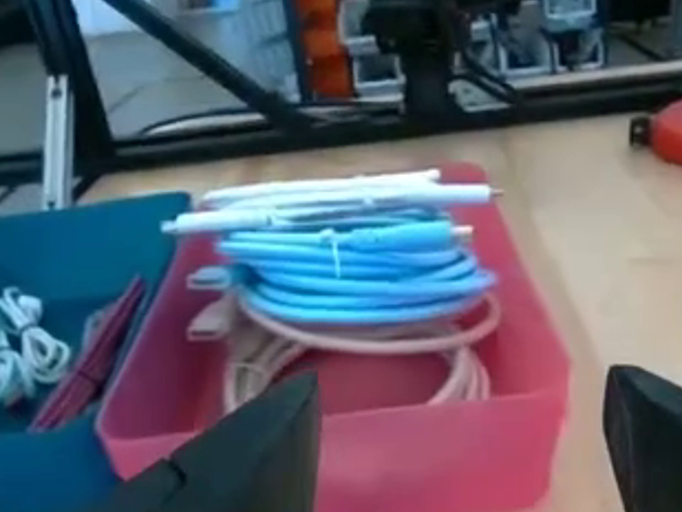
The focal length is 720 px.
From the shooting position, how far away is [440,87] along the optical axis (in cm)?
73.4

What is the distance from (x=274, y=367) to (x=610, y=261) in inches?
9.11

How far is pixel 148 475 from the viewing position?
0.07 m

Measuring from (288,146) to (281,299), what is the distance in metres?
0.43

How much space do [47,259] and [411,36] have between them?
403mm

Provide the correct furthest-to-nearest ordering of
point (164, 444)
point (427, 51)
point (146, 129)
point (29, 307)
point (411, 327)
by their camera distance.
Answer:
point (146, 129) > point (427, 51) > point (29, 307) > point (411, 327) > point (164, 444)

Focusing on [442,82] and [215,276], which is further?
[442,82]

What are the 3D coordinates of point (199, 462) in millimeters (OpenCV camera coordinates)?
(-14, 21, 74)

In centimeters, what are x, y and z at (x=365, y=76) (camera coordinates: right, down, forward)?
(8.6, -60.1, 240.8)

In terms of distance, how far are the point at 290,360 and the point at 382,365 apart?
53mm

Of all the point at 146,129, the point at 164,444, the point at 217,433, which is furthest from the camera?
the point at 146,129

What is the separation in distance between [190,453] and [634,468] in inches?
2.25

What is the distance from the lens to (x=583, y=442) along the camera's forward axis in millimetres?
319

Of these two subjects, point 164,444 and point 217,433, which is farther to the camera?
point 164,444

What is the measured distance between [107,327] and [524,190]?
34.9 centimetres

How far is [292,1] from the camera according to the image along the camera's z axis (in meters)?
2.81

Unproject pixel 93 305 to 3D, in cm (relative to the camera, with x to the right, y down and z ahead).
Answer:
(-17.4, 3.6, 51.8)

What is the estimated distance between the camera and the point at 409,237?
34.7 centimetres

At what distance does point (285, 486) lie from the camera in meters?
0.08

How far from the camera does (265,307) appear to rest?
36.3cm

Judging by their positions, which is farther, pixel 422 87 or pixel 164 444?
pixel 422 87

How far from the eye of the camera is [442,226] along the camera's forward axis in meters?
0.36

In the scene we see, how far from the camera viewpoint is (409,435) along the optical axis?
267 mm
